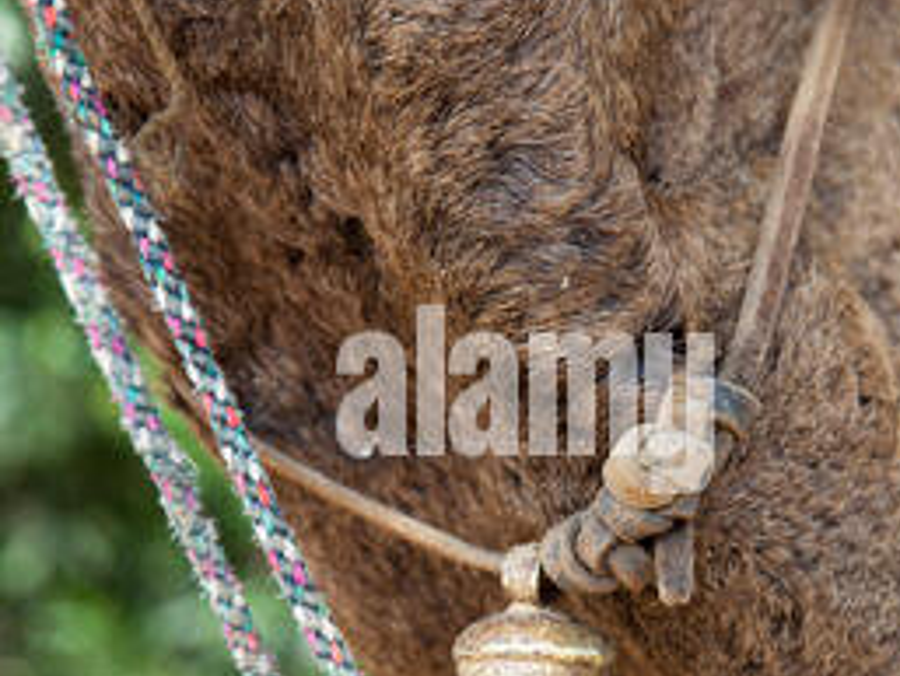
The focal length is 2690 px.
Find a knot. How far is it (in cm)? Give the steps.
Location: (649, 506)
Endpoints: (576, 593), (740, 387)
Apparent size = sqrt((740 - 576)**2 + (593 - 387)**2) = 263 px
Actual size ~ 8.5 cm
Distance = focal length * actual size / apparent size = 2690 * 8.5 / 263 = 86.9 cm
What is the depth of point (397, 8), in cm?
84.6
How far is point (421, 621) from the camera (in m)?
1.00
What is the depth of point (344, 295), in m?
0.93
